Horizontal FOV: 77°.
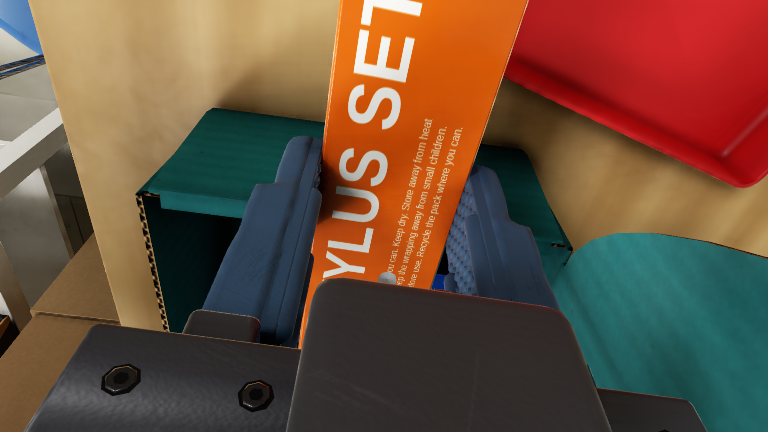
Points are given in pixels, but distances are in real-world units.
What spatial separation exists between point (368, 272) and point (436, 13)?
87 mm

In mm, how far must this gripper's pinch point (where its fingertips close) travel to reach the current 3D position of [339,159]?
24

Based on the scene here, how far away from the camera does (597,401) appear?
1.92 inches

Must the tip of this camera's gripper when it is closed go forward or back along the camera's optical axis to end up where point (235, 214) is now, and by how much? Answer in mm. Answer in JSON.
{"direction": "forward", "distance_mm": 35}

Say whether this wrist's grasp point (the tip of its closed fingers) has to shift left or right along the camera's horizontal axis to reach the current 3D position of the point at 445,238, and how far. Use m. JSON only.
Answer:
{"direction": "right", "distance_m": 0.019}

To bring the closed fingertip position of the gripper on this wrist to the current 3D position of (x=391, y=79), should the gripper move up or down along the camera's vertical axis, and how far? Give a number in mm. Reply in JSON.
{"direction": "up", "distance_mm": 26}

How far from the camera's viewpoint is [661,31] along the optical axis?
8.58 inches

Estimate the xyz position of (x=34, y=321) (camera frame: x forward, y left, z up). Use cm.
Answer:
(88.6, 64.1, -19.4)

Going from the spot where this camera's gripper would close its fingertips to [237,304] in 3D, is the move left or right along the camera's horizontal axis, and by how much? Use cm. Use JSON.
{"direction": "left", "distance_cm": 2.8}

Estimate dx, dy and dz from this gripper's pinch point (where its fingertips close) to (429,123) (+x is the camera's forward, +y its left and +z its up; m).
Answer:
(-0.025, -0.011, 0.016)

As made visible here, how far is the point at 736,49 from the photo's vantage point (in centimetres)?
22.2

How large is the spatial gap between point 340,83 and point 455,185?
46 millimetres

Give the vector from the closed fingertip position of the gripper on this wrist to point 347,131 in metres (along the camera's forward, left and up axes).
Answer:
(-0.023, 0.012, 0.014)

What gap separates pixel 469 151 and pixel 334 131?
0.127ft

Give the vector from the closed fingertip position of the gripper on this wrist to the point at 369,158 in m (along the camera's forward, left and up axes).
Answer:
(-0.018, 0.006, 0.007)

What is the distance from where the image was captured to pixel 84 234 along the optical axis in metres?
1.467

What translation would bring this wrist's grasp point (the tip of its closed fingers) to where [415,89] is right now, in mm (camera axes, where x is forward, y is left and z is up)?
(-30, -7, 24)

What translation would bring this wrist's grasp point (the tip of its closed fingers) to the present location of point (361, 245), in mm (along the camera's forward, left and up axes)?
(2, 9, -19)

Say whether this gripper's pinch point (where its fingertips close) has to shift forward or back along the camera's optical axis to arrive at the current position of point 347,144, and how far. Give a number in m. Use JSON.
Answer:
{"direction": "back", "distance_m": 0.020}

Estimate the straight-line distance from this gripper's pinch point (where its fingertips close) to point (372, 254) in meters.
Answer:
0.023
